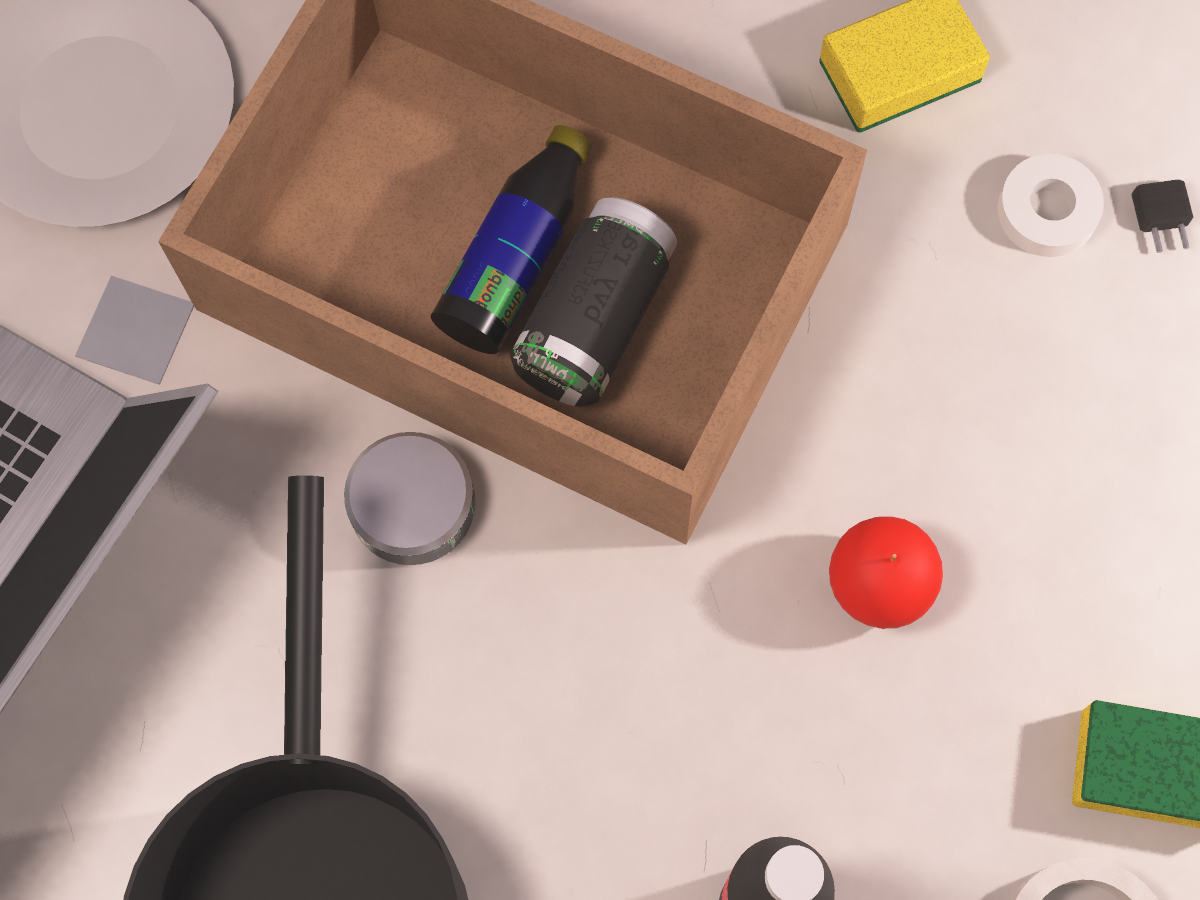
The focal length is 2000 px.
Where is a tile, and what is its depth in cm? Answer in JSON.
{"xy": [135, 330], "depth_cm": 138.8}
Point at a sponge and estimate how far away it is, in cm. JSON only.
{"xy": [902, 60], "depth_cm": 140.6}
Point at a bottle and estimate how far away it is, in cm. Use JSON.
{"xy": [513, 245], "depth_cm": 134.9}
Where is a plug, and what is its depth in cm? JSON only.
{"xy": [1163, 209], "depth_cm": 139.2}
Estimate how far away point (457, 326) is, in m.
1.350
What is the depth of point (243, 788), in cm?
122.9
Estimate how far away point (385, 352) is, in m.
1.263
